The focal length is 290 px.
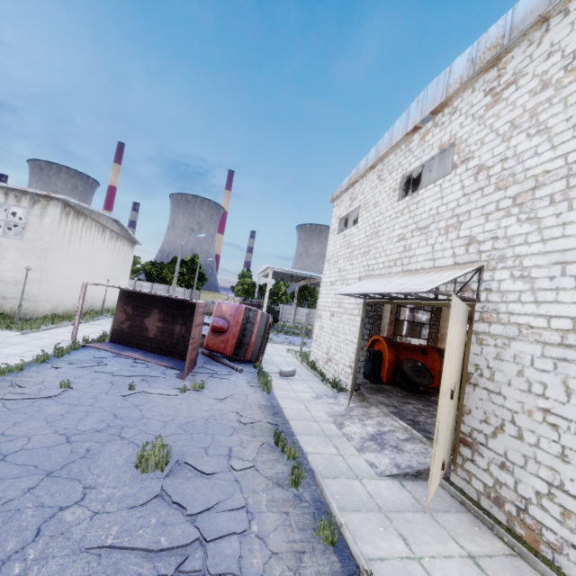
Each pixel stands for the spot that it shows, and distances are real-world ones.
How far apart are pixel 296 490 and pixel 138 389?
6.59 meters

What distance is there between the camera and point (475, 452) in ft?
21.5

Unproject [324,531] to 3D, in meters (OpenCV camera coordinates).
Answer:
(0.57, 3.83, 4.53)

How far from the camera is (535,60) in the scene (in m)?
6.79

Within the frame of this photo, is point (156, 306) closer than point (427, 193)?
No

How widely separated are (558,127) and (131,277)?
182 ft

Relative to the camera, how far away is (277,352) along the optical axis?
21.8m

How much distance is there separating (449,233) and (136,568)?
384 inches

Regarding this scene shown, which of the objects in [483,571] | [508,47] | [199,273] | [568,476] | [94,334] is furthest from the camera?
[199,273]

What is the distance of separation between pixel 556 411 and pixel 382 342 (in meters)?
10.3

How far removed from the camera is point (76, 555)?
367 centimetres

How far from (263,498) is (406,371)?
10525mm

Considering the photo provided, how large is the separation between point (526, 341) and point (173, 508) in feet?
24.0

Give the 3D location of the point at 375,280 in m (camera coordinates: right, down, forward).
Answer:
(3.43, -0.30, 11.27)

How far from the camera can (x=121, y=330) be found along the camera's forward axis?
50.2ft

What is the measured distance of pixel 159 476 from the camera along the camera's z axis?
211 inches

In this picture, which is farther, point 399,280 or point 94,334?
point 94,334

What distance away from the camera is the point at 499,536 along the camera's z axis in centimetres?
527

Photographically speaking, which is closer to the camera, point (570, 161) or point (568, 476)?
point (568, 476)

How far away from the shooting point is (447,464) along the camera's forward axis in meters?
6.80

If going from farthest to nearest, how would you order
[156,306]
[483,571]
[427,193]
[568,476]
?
1. [156,306]
2. [427,193]
3. [568,476]
4. [483,571]

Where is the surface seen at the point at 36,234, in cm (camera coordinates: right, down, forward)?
(-1574, -335, 1802)

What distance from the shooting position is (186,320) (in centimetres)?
1416
